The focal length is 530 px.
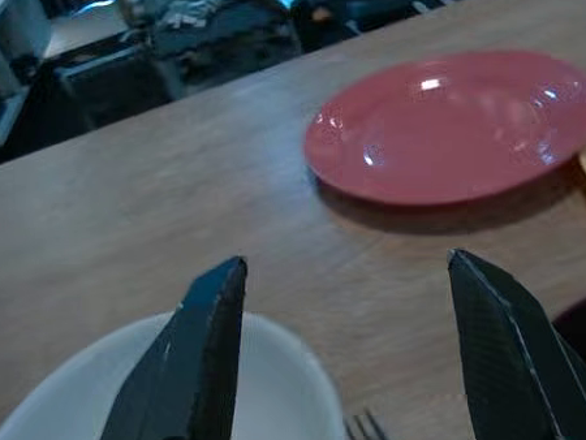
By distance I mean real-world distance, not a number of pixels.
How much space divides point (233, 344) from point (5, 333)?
12.55 inches

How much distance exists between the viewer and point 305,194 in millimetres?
383

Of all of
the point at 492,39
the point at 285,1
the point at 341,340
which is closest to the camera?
the point at 341,340

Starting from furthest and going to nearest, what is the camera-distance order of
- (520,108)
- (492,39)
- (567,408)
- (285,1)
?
(285,1) > (492,39) > (520,108) > (567,408)

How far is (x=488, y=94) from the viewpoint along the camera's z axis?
1.310 ft

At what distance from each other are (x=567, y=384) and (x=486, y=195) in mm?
254

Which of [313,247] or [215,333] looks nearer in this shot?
[215,333]

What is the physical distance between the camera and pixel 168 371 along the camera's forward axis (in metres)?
0.077

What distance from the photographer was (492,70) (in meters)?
0.414

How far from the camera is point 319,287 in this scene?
30.7cm

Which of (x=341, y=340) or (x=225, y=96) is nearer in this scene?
(x=341, y=340)

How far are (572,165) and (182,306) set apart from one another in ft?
0.992

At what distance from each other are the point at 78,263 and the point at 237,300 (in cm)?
32.8

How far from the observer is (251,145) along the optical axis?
18.04 inches

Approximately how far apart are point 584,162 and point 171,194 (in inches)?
11.63

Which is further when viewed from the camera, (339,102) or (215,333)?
(339,102)

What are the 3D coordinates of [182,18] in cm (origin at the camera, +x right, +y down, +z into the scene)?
(-32.4, -59.5, 158.2)

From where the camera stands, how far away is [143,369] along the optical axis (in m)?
0.079

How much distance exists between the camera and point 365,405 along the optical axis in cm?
24.2

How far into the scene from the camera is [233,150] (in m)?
0.461

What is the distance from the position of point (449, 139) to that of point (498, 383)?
1.026ft

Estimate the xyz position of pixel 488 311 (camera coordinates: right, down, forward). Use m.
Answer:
(0.033, 0.015, 0.089)

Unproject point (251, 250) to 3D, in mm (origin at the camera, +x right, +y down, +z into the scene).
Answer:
(-26, 20, 350)
